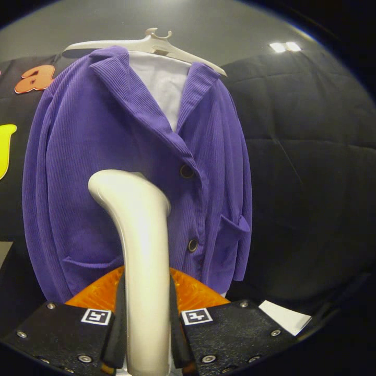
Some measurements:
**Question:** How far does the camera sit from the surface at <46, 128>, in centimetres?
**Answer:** 14.4 cm.

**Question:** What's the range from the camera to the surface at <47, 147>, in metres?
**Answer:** 0.146 m.

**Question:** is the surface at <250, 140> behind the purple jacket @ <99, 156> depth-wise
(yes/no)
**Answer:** Yes.

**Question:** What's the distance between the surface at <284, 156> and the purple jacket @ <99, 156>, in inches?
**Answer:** 26.8 in.

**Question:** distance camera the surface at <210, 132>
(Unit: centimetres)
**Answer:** 26.7 cm.

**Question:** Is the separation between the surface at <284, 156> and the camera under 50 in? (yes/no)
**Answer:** Yes.

